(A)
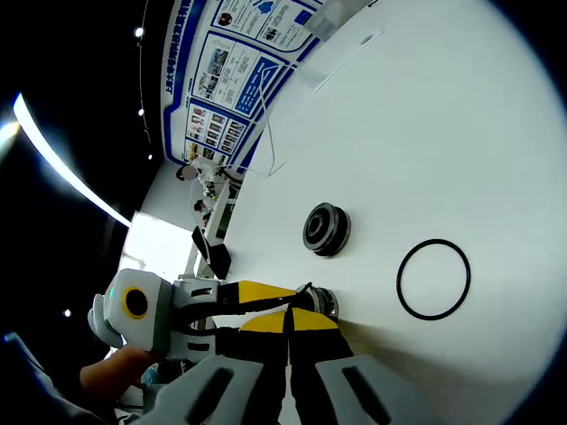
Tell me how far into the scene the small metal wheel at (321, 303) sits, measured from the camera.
12 cm
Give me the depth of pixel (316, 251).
15 cm
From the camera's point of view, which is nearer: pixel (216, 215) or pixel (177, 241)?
pixel (216, 215)
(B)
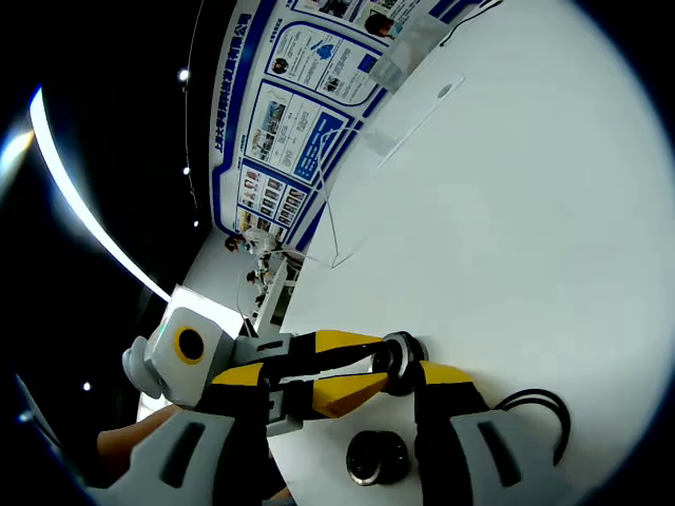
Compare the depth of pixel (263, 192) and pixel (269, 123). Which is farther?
pixel (263, 192)
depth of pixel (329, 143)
221 cm
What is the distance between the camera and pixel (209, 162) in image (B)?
268 cm
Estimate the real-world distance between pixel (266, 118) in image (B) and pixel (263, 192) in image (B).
126 cm
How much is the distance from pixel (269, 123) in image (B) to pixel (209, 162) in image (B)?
133 cm
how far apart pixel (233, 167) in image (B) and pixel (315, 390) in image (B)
333 cm
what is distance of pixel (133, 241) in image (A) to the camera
321 cm
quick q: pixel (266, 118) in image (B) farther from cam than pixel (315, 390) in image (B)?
yes
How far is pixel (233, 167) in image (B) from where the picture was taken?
271 cm
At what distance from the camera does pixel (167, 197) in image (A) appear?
378 cm
